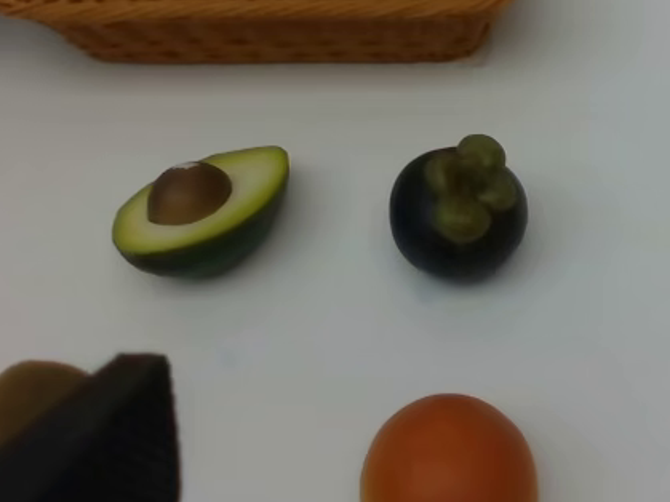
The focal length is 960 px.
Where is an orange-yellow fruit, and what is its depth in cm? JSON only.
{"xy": [445, 462], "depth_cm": 33.3}
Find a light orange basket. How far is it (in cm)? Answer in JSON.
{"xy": [261, 27], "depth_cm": 52.9}
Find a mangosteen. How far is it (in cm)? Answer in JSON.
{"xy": [458, 207], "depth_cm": 41.3}
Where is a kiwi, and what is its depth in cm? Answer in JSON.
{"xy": [15, 405], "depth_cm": 36.4}
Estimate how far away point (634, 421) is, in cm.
40.1
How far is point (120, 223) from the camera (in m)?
0.442
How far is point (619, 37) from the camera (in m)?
0.569
